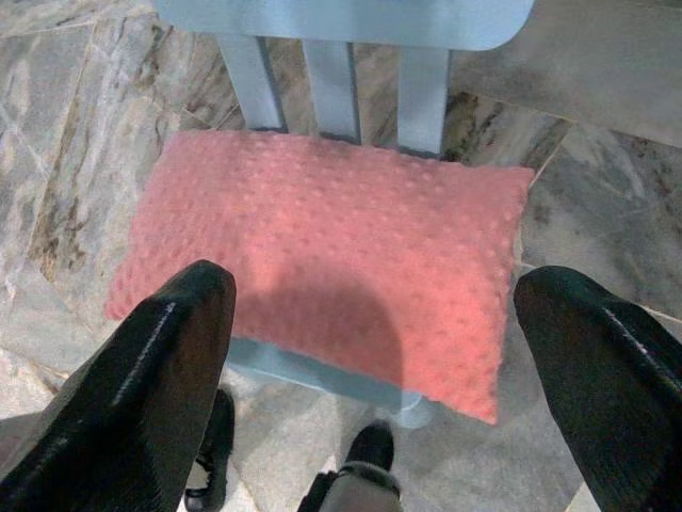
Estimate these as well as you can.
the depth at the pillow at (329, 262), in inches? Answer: 15 in
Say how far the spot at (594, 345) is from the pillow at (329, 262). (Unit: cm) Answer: 32 cm
